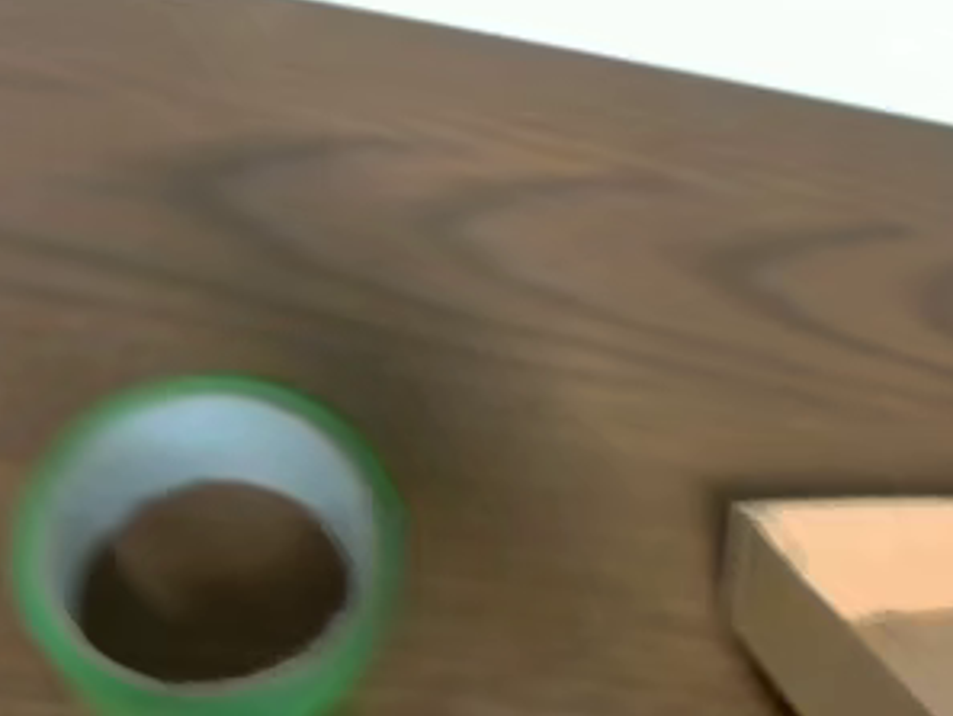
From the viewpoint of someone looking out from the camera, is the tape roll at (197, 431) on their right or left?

Left.

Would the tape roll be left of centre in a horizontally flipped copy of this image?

No.

